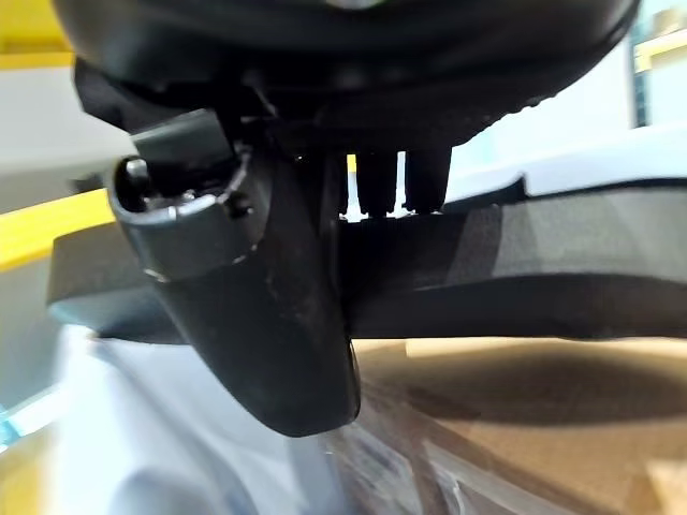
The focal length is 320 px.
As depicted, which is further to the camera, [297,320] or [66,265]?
[66,265]

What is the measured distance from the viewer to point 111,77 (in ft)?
0.163

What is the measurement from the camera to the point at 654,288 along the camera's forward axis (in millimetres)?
84

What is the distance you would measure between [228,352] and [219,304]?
0.014 meters

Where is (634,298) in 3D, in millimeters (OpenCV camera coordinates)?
(77, 8, 86)

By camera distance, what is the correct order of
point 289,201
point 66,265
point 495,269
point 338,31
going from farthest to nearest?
point 66,265
point 495,269
point 289,201
point 338,31

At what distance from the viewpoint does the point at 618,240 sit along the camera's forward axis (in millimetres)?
84

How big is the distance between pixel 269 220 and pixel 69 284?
12.2 cm

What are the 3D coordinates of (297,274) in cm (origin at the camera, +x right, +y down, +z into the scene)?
(-0.9, 0.1, 6.6)

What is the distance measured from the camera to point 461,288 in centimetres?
8.8

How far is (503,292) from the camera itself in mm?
88

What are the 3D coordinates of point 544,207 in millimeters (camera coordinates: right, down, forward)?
(56, -16, 90)

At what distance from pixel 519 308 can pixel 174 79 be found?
9.4 centimetres

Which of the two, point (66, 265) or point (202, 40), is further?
point (66, 265)

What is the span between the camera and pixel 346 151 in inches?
2.85

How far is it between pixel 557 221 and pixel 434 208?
49mm

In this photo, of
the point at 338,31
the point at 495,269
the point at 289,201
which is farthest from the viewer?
the point at 495,269

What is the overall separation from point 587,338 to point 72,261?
0.189 m

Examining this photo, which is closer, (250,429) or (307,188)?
(307,188)

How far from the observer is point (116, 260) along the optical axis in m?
0.120

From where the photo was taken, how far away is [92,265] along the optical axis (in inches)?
4.95

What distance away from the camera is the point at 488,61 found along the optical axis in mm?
45

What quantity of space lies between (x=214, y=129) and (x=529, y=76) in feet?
0.158
